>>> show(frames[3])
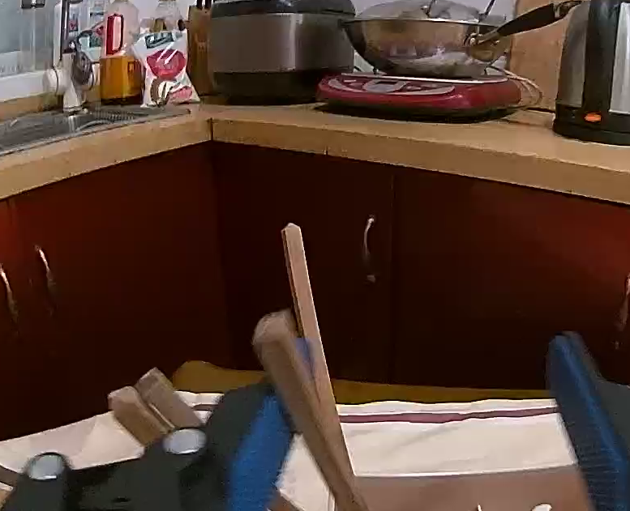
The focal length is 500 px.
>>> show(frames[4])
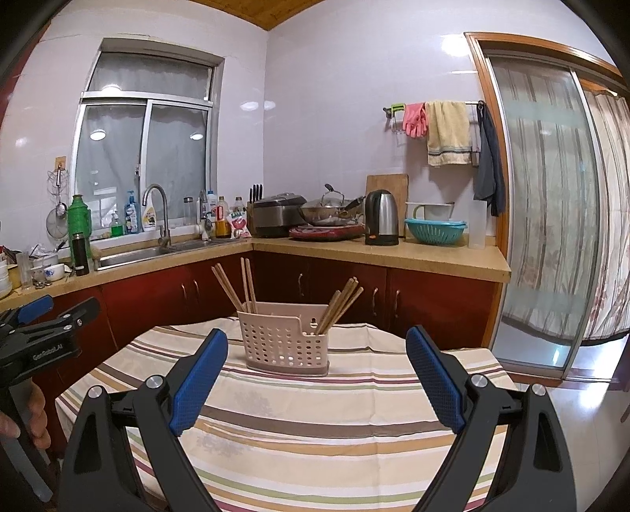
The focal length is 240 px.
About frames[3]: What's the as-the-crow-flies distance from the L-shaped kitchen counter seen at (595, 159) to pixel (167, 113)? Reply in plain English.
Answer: A string stretched from the L-shaped kitchen counter seen at (595, 159) to pixel (167, 113) would measure 72.7 cm.
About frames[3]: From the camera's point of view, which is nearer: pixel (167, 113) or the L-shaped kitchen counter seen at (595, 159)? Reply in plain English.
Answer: In the depth comparison of pixel (167, 113) and the L-shaped kitchen counter seen at (595, 159), the closer one is the L-shaped kitchen counter seen at (595, 159).
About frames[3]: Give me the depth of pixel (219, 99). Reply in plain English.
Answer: The distance from the camera to pixel (219, 99) is 103.8 cm.
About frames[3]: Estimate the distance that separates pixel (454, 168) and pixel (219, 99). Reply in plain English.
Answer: The distance from pixel (454, 168) to pixel (219, 99) is 63.5 cm.
